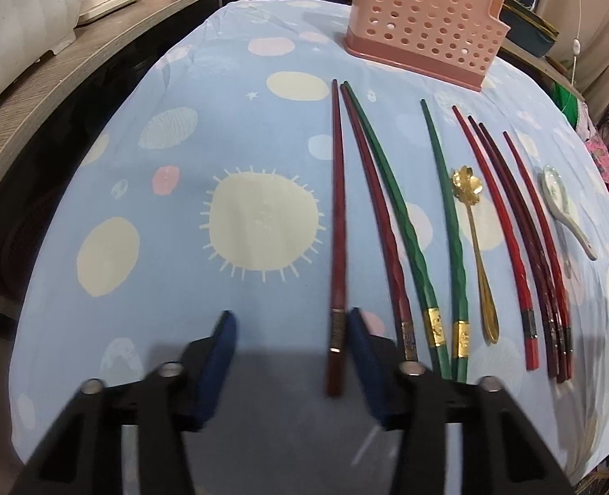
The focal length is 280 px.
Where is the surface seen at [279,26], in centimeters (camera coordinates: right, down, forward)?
(-2.8, -28.6, 27.7)

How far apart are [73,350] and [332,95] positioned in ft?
0.84

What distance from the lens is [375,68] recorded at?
0.24m

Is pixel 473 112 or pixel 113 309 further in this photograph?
pixel 473 112

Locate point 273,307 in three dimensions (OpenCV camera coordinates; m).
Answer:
(-0.014, 0.028, 0.128)

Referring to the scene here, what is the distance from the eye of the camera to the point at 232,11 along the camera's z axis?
1.023 ft

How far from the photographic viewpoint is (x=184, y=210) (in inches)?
5.74

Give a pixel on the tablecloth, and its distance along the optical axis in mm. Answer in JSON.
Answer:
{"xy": [153, 203], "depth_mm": 146}

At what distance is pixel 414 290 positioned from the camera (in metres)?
0.14

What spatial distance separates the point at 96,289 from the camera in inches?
4.73

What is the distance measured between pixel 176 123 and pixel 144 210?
0.08m

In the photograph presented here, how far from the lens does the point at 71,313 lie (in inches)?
4.41

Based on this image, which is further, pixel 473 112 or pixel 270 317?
pixel 473 112

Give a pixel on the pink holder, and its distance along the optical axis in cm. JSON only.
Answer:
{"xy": [423, 35], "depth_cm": 21.6}

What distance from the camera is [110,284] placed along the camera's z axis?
12.3cm

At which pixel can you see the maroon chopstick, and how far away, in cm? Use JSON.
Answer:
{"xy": [338, 239], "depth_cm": 14.7}

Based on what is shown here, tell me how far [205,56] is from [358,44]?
0.16m

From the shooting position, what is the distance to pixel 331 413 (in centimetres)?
10.8

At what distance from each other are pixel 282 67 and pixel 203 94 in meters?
0.08

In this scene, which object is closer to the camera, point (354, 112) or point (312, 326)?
point (312, 326)
